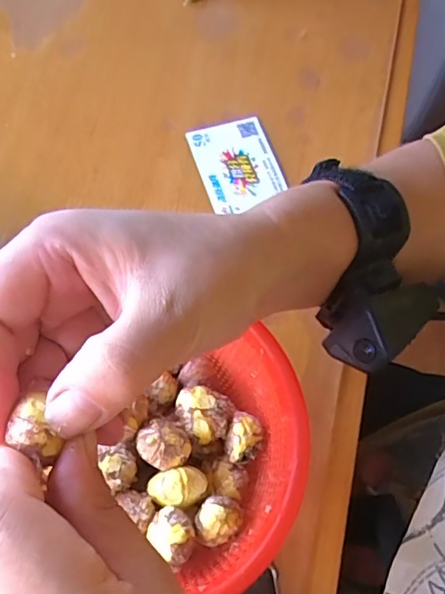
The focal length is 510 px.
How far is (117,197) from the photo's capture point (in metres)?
0.364

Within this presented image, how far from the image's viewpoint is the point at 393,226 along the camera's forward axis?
0.828 feet

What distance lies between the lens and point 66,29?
42.5 cm

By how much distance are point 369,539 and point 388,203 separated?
214 mm

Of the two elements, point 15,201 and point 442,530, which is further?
point 15,201

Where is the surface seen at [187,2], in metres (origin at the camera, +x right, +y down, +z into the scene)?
(-0.029, -0.229, 0.448)

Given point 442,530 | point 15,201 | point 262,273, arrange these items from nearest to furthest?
point 262,273 → point 442,530 → point 15,201

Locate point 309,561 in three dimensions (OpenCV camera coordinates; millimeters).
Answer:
(48, 145, 262)

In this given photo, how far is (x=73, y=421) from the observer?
5.80 inches

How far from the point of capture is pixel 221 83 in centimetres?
41.3

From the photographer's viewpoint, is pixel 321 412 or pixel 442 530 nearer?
pixel 442 530

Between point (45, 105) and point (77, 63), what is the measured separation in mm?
47

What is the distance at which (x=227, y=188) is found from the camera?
14.50 inches

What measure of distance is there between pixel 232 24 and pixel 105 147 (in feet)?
0.487

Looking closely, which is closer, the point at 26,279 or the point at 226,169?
the point at 26,279

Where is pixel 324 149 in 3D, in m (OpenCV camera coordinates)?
(0.073, -0.103, 0.395)

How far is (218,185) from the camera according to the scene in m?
0.368

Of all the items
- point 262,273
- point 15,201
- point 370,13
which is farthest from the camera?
point 370,13

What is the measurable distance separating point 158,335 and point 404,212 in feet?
0.521

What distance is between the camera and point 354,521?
1.099 feet

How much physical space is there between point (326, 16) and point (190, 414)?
1.147 feet

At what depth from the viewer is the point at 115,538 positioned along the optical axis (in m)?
0.143

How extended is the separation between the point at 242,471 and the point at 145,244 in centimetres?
13.8
